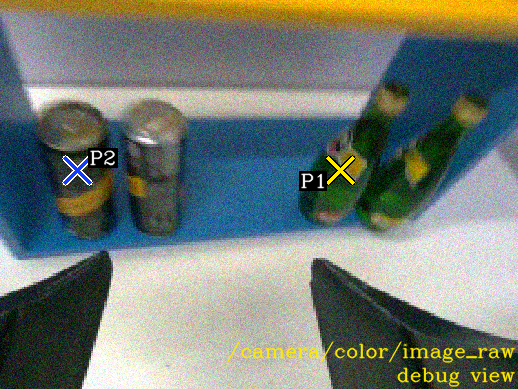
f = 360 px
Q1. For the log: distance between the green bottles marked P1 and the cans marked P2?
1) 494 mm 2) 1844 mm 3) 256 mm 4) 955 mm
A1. 3)

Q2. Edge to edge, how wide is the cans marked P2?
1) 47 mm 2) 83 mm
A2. 1)

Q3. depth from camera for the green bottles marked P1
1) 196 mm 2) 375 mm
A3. 2)

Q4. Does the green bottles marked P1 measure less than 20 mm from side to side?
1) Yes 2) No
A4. 2)

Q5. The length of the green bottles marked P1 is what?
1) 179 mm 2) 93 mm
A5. 1)

